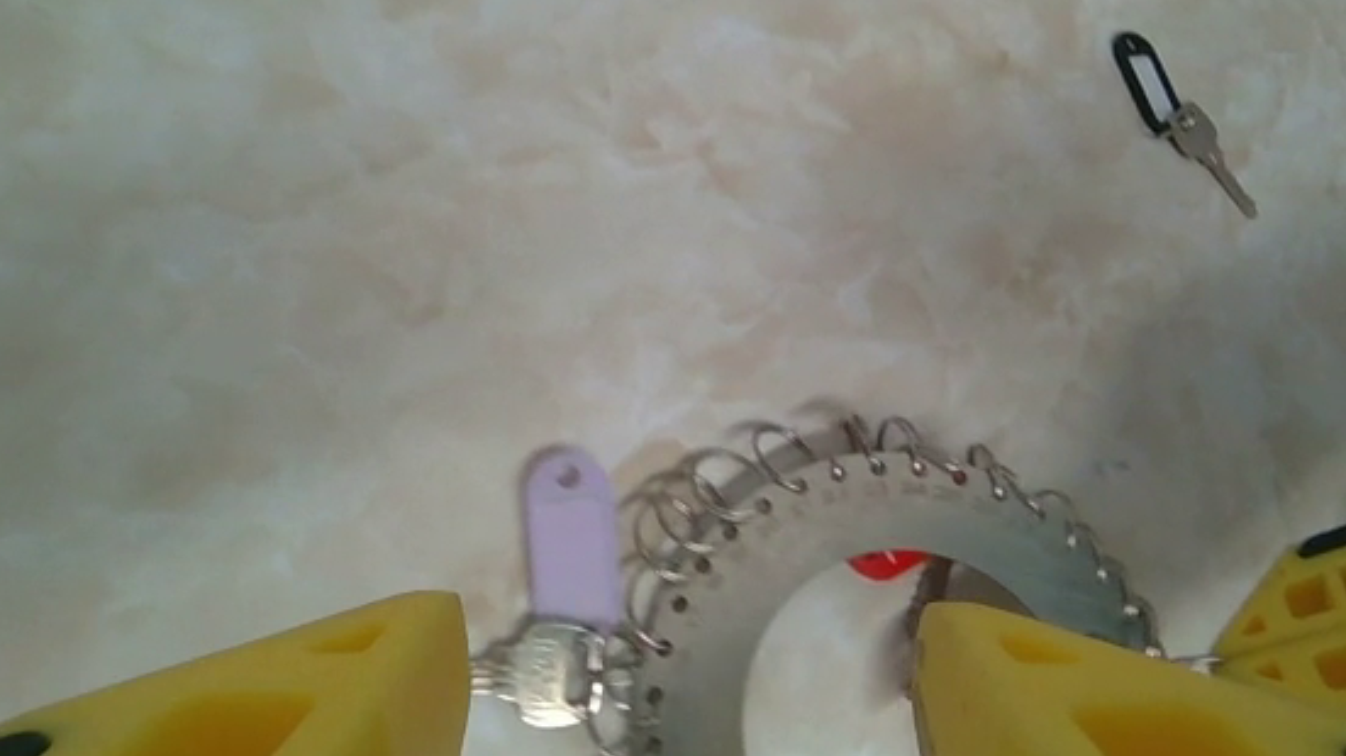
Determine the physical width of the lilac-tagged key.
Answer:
2.3 cm
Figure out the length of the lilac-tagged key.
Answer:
4.4 cm
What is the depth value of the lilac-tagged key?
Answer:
25.1 cm
